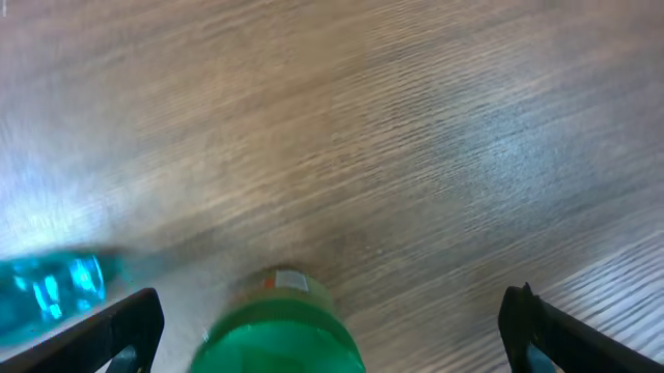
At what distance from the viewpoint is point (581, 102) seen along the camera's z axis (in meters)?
0.225

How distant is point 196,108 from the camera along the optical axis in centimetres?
19.0

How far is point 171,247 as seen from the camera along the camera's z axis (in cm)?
18.5

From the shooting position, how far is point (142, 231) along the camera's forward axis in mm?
183

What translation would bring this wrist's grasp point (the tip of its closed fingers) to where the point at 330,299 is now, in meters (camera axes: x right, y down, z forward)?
(0.000, 0.027, 0.086)

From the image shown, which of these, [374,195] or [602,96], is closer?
[374,195]

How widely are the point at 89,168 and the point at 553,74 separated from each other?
0.290m

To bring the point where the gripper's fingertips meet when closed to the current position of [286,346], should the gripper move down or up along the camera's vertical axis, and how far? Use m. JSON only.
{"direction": "down", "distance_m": 0.017}

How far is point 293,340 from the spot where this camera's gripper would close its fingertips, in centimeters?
2.4

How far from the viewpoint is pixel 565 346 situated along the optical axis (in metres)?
0.069

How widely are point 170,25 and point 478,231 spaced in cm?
22.1

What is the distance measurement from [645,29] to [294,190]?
27.0 centimetres

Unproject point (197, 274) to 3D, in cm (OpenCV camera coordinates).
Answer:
(-7.5, 4.8, 18.6)

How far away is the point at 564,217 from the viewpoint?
0.220 metres

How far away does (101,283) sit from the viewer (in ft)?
0.555

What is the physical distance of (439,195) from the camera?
0.208 m

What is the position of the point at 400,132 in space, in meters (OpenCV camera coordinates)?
(0.042, -0.034, 0.206)

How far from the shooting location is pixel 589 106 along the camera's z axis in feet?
0.741

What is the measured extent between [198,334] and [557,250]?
8.96 inches

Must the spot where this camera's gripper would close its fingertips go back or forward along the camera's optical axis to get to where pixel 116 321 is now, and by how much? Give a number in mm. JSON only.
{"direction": "back", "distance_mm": 19}

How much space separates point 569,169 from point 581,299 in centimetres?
8.7

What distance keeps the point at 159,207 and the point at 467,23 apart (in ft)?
0.718

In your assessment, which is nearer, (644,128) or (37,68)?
(37,68)

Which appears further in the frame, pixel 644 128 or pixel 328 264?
pixel 644 128

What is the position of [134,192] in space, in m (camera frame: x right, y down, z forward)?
(-0.109, 0.003, 0.183)
